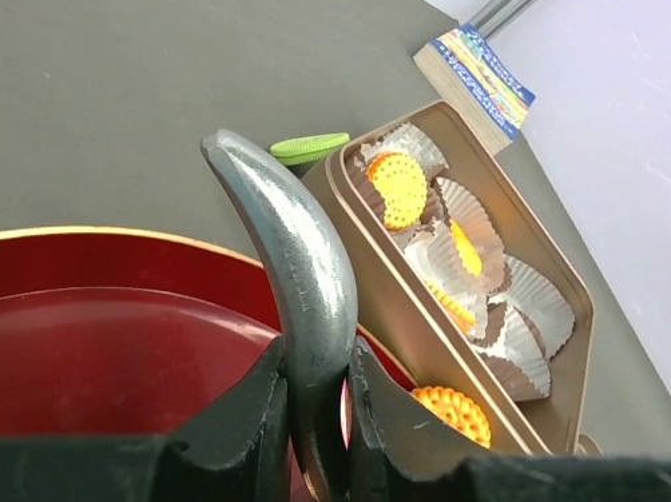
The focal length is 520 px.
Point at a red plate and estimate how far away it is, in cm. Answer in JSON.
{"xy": [12, 330], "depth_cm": 16.0}
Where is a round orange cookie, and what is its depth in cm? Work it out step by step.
Position in the image: (456, 407)
Opposite edges: (425, 387), (489, 432)
Span in pixels = sqrt((489 - 425)^2 + (432 - 387)^2) = 78 px
Actual span: about 3.3 cm
Distance from the camera = focal length * actual span / span in pixels = 520 * 3.3 / 78 = 22.0 cm
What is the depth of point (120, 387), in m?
0.175
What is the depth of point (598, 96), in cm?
65.3
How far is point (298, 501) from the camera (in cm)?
19.2
